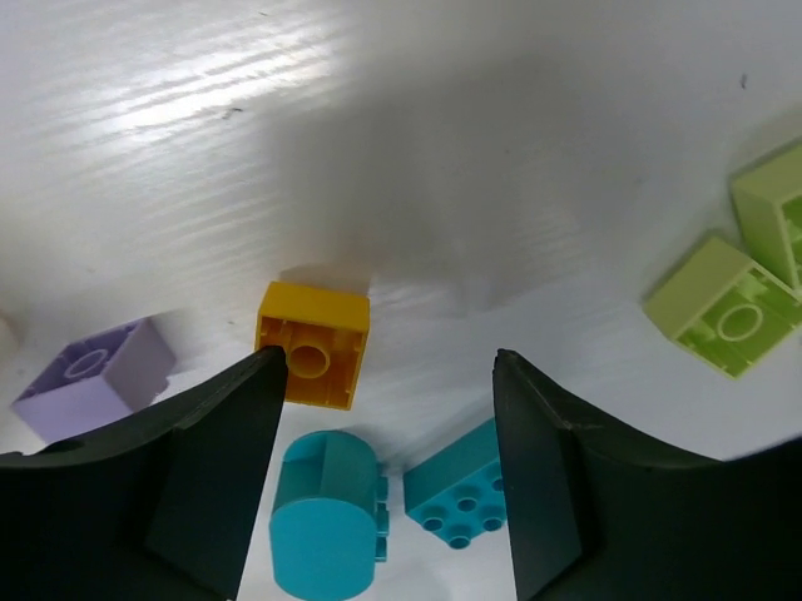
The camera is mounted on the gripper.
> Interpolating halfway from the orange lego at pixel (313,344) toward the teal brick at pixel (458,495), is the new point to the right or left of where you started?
right
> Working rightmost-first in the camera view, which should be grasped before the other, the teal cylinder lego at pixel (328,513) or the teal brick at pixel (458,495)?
the teal brick
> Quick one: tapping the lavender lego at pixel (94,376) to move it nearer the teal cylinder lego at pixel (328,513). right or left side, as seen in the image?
left
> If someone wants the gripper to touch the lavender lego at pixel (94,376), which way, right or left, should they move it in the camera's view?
left
